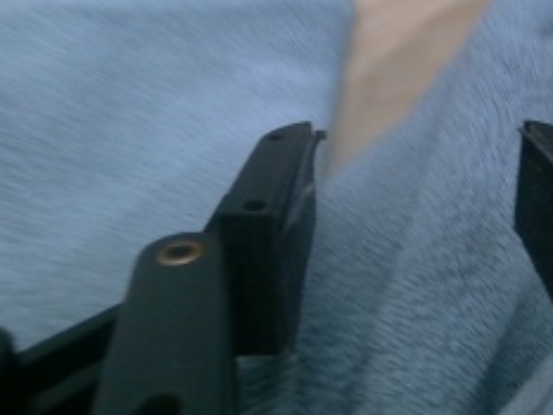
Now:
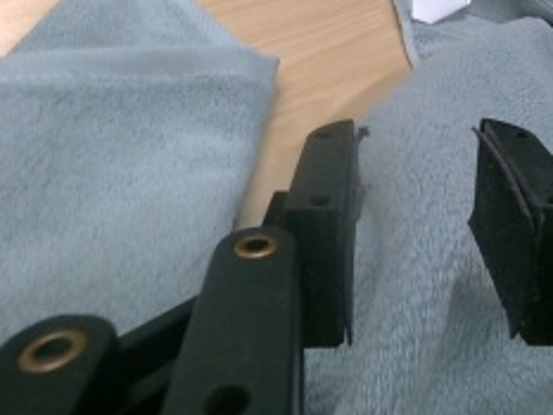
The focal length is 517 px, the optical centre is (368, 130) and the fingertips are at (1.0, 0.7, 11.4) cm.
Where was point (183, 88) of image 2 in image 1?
[253, 12]
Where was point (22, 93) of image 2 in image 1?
[73, 14]
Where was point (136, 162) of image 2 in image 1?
[205, 96]
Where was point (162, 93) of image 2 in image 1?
[229, 17]
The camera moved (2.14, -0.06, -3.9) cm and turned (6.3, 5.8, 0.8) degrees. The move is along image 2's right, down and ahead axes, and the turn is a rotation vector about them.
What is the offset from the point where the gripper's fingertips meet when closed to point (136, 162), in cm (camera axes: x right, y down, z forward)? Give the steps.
Same point in image 1: (205, 96)
Lens distortion: too large to triangulate
Depth by eye: about 20.2 cm
Right of the camera = (x - centre x) * depth / focal length = (136 - 368) * 20.2 / 517 = -9.1 cm
Down from the camera = (y - centre y) * depth / focal length = (162 - 130) * 20.2 / 517 = 1.3 cm
From the fingertips = (right, down, depth) - fingertips = (-9.1, 1.3, 20.2) - (1.0, 0.7, 11.4) = (-10.1, 0.6, 8.8) cm
Between the fingers? no
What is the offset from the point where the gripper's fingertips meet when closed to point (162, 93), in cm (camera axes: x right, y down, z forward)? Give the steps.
Same point in image 1: (229, 17)
Lens distortion: small, but the point shifts too little to triangulate reliably
Depth by eye: about 22.4 cm
Right of the camera = (x - centre x) * depth / focal length = (162 - 368) * 22.4 / 517 = -8.9 cm
Down from the camera = (y - centre y) * depth / focal length = (93 - 130) * 22.4 / 517 = -1.6 cm
From the fingertips = (right, down, depth) - fingertips = (-8.9, -1.6, 22.4) - (1.0, 0.7, 11.4) = (-9.9, -2.3, 11.0) cm
Between the fingers? no
